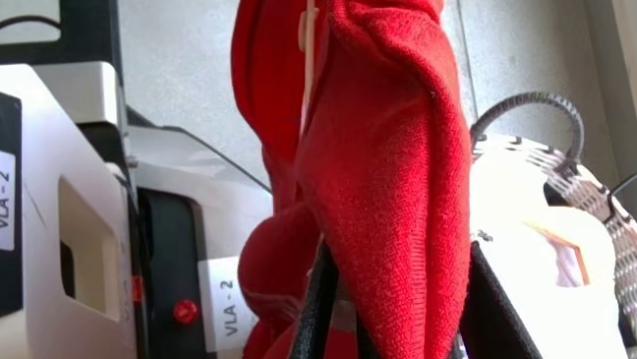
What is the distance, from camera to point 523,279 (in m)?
0.67

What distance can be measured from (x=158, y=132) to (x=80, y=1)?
23.8 cm

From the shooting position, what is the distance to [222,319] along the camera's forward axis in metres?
0.69

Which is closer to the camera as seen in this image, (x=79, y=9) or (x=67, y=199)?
(x=67, y=199)

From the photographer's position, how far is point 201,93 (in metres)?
1.05

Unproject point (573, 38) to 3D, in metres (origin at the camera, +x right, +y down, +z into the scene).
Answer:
(0.468, -0.256, 1.170)

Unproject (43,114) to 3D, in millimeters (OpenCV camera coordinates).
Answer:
(-129, -30, 307)

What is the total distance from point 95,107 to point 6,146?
10.20 inches

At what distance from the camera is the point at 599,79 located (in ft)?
3.77

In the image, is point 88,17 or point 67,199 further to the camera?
point 88,17

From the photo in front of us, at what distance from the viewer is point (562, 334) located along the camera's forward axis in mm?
638

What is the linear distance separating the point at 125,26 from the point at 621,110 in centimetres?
84.7

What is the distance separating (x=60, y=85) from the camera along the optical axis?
0.52 meters

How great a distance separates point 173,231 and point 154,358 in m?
0.14

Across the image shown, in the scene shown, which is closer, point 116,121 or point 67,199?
point 67,199

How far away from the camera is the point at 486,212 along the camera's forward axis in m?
0.68

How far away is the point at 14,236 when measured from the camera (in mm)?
260

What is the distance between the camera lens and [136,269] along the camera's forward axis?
506 mm

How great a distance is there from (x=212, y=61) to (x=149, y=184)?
0.39 meters

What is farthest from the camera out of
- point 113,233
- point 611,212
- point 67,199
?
point 611,212

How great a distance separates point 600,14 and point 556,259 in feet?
2.10

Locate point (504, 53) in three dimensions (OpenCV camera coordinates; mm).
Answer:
(333, -223, 1143)

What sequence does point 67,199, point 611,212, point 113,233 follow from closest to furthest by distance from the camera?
1. point 67,199
2. point 113,233
3. point 611,212
